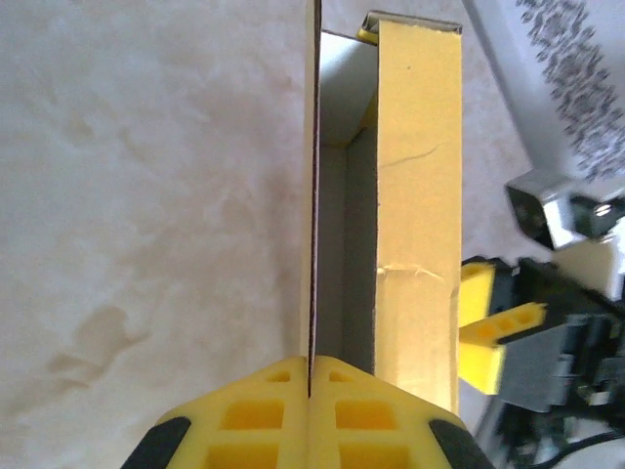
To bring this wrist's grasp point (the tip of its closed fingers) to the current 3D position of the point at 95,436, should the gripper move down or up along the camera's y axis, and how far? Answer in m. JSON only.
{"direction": "down", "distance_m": 0.059}

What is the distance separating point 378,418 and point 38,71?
0.223 metres

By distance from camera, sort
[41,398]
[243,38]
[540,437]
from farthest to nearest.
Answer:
[540,437]
[243,38]
[41,398]

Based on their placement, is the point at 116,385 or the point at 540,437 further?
the point at 540,437

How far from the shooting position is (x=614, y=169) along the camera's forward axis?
1.837ft

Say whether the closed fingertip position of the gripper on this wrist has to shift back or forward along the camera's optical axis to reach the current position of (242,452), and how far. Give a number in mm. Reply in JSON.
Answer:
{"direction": "back", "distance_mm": 35}

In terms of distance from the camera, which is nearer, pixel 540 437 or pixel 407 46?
pixel 407 46

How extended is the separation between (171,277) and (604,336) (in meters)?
0.240

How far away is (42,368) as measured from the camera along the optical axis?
171mm

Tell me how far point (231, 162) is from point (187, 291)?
88 millimetres

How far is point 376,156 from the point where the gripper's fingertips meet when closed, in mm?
63

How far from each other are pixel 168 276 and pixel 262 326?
67 millimetres

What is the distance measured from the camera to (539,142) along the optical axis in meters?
0.604

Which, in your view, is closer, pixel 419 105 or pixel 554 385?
pixel 419 105

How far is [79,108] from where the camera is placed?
0.655 feet

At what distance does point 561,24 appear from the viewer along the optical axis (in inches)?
20.59

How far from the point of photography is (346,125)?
15.9cm

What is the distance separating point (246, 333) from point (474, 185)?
338 mm

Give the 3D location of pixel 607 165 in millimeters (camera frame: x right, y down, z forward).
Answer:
(447, -107, 562)

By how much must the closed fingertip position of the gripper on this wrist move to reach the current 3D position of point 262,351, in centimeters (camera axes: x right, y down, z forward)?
(-2.8, 3.7, 14.7)

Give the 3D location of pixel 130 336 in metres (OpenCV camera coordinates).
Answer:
(-0.090, 0.051, 0.196)

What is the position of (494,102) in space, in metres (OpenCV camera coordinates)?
(0.262, -0.189, 0.530)

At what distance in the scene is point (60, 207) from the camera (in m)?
0.186

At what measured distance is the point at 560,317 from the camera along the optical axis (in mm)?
205

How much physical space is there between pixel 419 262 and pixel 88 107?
0.623ft

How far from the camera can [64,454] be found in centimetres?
17.1

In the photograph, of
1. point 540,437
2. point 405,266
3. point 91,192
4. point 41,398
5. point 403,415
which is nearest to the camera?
point 403,415
